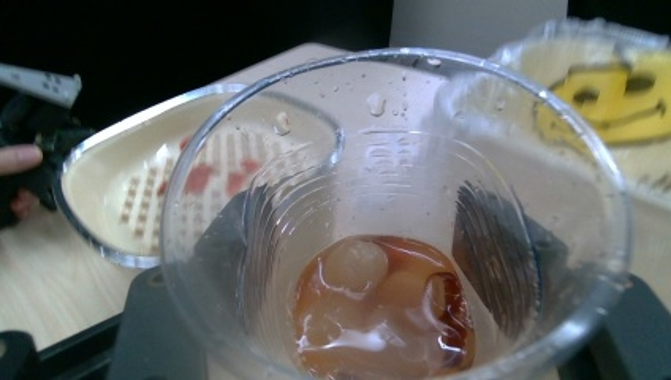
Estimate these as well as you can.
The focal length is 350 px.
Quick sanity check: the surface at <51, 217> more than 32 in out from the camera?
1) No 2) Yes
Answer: 1
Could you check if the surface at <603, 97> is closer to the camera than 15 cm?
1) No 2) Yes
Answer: 1
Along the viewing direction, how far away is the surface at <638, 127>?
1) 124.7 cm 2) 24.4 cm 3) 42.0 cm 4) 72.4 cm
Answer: 2
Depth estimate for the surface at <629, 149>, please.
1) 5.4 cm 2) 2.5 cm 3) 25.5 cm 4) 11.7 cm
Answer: 3
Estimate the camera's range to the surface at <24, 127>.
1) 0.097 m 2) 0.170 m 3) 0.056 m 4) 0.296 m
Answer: 4
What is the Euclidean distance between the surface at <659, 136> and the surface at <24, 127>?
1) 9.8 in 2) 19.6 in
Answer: 2
